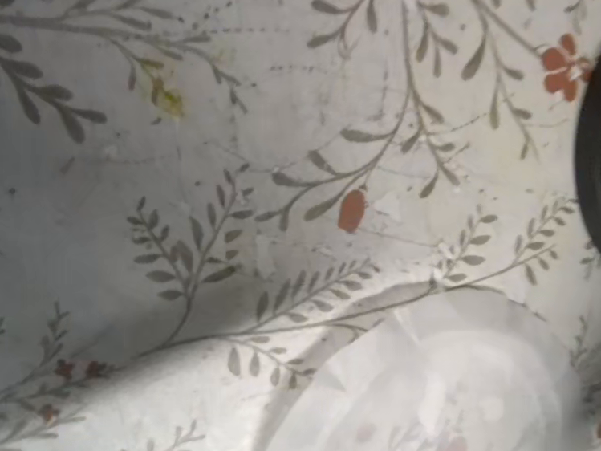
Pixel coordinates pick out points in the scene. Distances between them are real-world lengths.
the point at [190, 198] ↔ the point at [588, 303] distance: 5.2 inches
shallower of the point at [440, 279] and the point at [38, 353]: the point at [38, 353]
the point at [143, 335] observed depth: 5.1 inches
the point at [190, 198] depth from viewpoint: 5.1 inches
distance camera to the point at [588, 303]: 6.7 inches
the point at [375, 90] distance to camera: 5.5 inches
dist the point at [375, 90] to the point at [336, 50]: 0.5 inches
